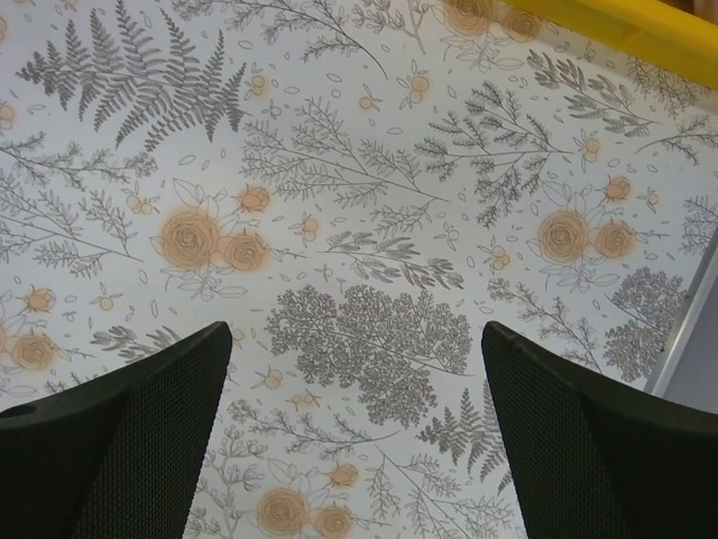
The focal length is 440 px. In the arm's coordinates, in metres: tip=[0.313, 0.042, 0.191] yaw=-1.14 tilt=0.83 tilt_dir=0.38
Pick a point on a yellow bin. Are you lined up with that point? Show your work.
Yellow bin: at (652, 30)
Going straight down, the gripper lands at: (346, 290)
Offset right in the image ≈ 0.191 m
Offset up in the image ≈ 0.166 m
Image right, in the arm's axes = (cos(yaw), sin(yaw)) = (cos(-1.14), sin(-1.14)) = (0.418, -0.909)
Image up, in the arm's axes = (-sin(yaw), cos(yaw)) = (0.909, 0.418)
Move = offset right × image right + offset up × image up = 0.191 × (0.418, -0.909) + 0.166 × (0.909, 0.418) = (0.231, -0.104) m
New position = tip + move = (0.313, 0.042) + (0.231, -0.104) = (0.544, -0.062) m
Distance to move = √(0.231² + (-0.104)²) = 0.253 m
Lined up (within 0.02 m)? 0.253 ≥ 0.02, so no
